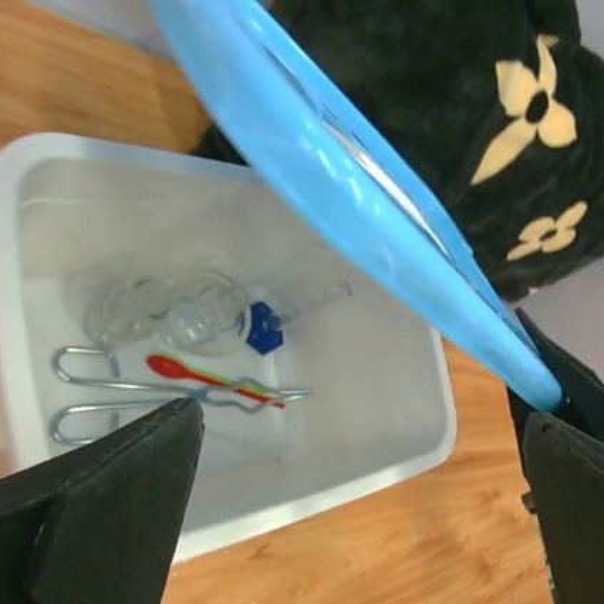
Seen from the camera, the lid seen at x=286, y=117 lies at a depth of 15.6 cm.
In the pointing direction, the distance still to close between the jaws and the white bin seen at x=71, y=205 is 19.7 cm.
Measured against the claw, the lid seen at x=286, y=117 lies left.
